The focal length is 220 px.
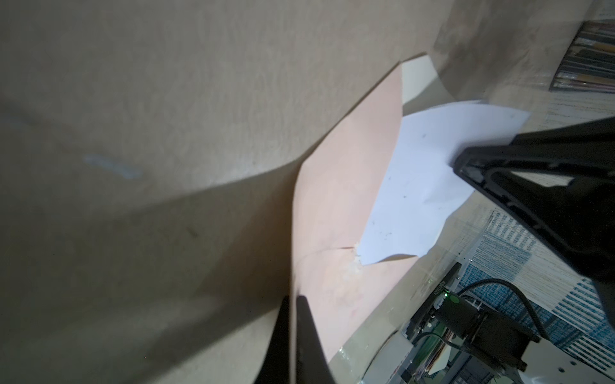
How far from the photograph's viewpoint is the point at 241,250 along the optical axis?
0.232 feet

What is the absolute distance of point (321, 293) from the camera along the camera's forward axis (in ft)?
0.370

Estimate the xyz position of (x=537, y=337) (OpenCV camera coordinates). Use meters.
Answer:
(0.370, 0.217, 0.330)

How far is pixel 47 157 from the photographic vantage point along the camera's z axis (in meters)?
0.036

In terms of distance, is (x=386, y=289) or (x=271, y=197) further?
(x=386, y=289)

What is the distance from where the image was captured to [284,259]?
8.6 centimetres

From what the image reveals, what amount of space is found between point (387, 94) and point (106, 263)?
98 mm

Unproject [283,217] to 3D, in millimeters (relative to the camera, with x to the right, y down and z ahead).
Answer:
(-4, 10, 76)

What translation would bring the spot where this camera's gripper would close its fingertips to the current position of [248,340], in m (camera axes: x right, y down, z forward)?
(-0.020, 0.013, 0.000)

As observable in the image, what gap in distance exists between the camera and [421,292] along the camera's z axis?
0.338 metres

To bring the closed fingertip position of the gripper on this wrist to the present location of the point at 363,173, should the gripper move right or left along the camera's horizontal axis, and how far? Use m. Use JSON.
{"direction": "right", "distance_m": 0.029}

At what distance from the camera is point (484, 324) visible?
369 millimetres

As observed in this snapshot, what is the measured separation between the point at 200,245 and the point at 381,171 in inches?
3.13

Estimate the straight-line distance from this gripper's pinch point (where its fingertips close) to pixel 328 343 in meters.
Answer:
0.083

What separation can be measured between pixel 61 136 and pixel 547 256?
0.840 meters

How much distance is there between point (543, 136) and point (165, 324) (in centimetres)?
16.6

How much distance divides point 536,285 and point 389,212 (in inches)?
30.08

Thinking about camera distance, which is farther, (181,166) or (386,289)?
(386,289)

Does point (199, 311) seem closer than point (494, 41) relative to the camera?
Yes

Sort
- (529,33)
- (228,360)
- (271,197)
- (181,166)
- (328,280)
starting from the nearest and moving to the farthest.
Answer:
(181,166) < (271,197) < (228,360) < (328,280) < (529,33)

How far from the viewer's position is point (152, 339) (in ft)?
0.207

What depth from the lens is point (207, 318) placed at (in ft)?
0.241

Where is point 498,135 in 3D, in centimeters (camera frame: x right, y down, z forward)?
(9.8, -2.3, 10.4)

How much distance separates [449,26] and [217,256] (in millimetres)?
126

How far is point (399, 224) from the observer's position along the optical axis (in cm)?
13.5

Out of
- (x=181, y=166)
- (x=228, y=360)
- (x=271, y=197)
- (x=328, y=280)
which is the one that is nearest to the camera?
(x=181, y=166)

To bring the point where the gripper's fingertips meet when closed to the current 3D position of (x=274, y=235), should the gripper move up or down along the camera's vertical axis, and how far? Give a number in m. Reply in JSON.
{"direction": "up", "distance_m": 0.034}
